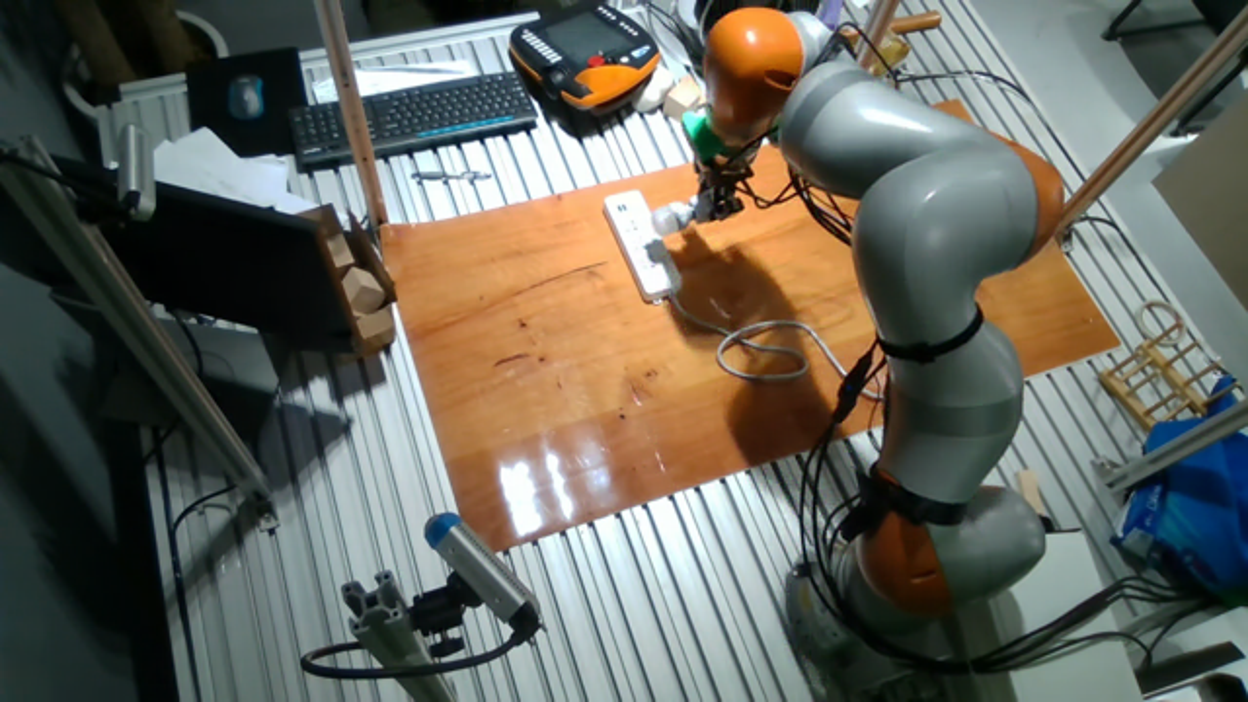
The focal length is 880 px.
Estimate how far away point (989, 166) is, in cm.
83.9
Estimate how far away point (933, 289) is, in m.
0.839
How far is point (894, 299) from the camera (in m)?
0.860
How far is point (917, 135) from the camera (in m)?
0.932
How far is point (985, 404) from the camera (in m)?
0.895
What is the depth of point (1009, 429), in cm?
92.0
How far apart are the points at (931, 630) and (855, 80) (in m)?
0.617
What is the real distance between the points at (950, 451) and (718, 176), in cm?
60.7
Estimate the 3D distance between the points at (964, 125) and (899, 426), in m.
0.323
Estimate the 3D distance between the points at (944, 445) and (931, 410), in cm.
4.0
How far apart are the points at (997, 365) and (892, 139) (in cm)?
26.1
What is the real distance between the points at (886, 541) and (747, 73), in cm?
57.9
